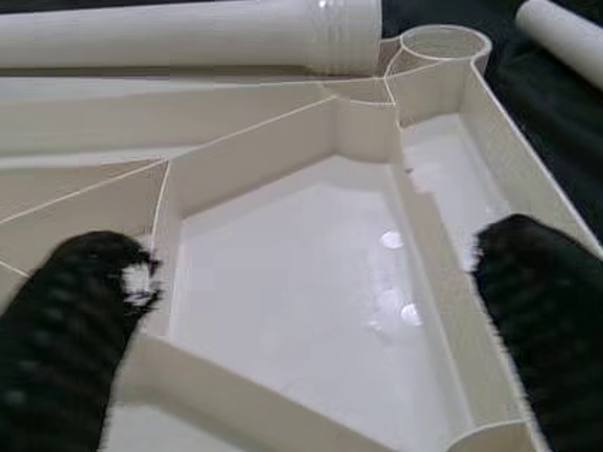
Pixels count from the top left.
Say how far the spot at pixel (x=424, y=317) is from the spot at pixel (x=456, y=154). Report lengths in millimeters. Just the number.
115
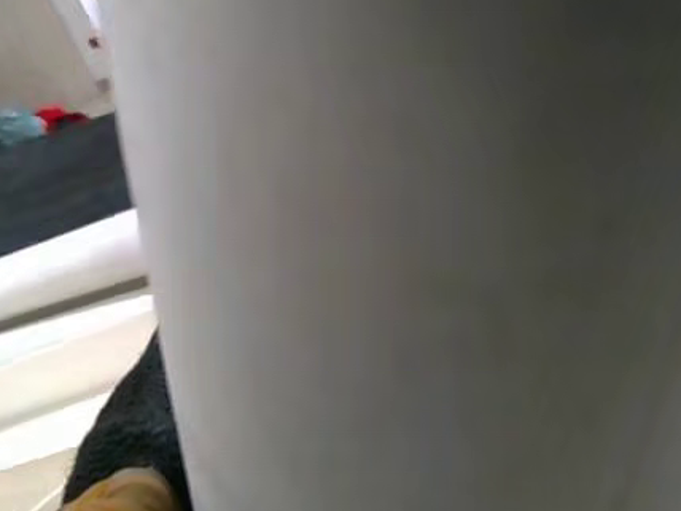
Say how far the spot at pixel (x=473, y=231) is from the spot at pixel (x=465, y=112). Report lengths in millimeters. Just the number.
8
